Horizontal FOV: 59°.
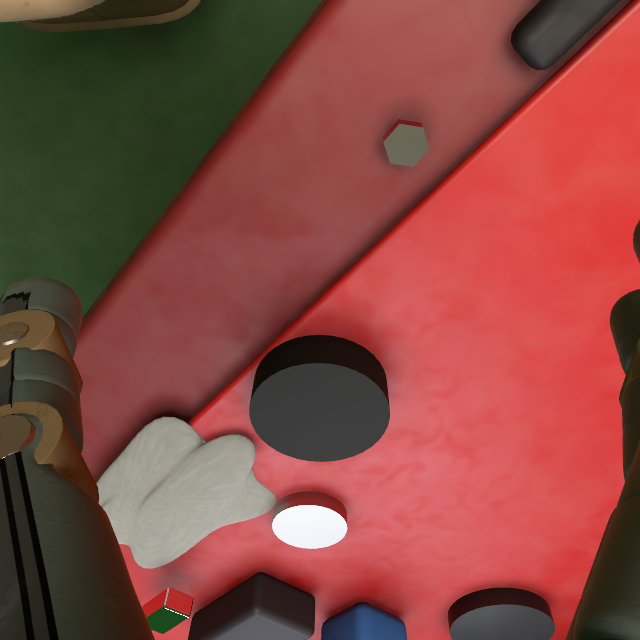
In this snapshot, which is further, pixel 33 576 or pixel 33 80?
pixel 33 80

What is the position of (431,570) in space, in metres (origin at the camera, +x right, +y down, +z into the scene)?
(0.113, 0.255, 0.576)

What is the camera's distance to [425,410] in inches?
17.26

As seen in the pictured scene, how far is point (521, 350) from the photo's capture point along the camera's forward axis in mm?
400

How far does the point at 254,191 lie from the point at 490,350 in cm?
19.7

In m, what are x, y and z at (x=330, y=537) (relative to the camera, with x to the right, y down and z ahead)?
(0.010, 0.200, 0.521)

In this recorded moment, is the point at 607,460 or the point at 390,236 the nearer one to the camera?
the point at 390,236

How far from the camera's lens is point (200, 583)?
60.3cm

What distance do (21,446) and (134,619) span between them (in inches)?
1.17

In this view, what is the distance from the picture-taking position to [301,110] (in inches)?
12.44

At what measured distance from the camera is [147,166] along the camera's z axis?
1.092 metres

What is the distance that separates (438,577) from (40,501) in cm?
58.9

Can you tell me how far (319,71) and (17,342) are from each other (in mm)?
252

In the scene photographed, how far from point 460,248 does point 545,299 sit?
7.2cm

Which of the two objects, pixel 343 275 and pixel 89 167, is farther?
pixel 89 167

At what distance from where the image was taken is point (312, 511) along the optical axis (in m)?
0.497

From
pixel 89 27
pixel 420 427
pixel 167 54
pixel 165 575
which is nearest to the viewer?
pixel 420 427

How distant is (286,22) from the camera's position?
0.936 meters

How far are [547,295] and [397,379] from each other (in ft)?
0.393

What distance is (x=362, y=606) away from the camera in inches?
23.74

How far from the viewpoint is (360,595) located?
610mm

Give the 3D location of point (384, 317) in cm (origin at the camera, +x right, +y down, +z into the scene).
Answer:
(4.4, -0.2, 38.6)

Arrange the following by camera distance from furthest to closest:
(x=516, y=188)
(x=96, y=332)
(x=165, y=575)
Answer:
(x=165, y=575) → (x=96, y=332) → (x=516, y=188)
